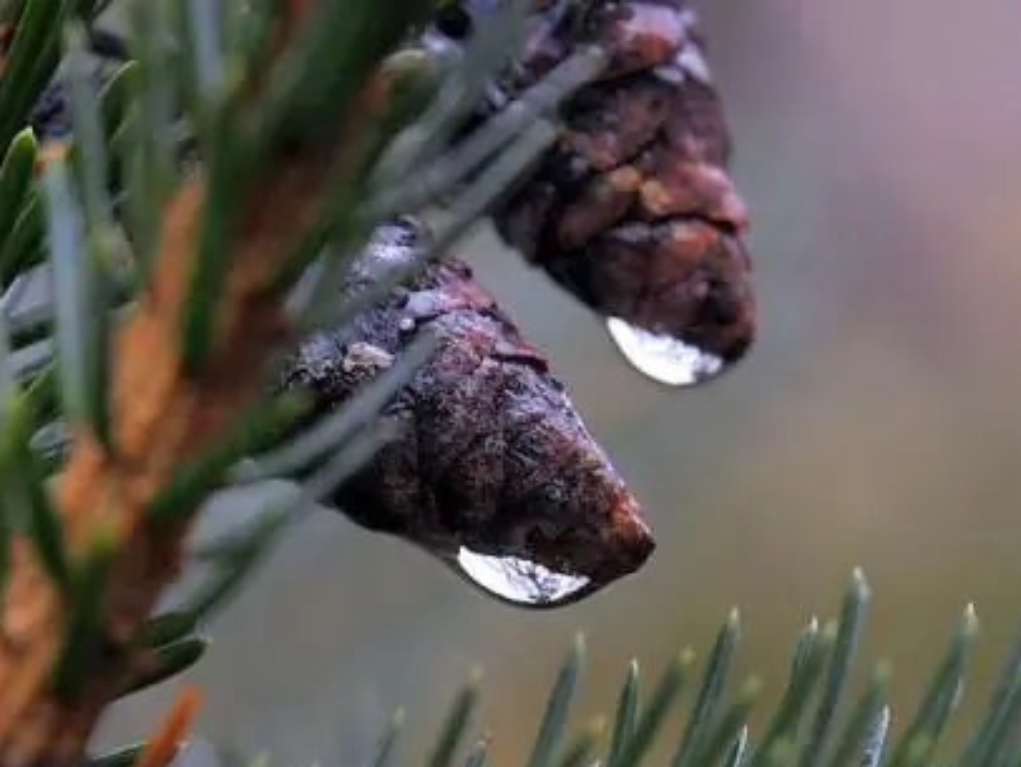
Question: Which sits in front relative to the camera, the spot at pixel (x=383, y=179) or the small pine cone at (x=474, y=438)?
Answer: Should be the spot at pixel (x=383, y=179).

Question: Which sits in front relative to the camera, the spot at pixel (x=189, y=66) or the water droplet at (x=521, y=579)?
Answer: Should be the spot at pixel (x=189, y=66).

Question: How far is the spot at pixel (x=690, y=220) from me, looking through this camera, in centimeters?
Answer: It's 17.9 centimeters away.

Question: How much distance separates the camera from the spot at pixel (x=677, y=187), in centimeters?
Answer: 17.9 centimeters.

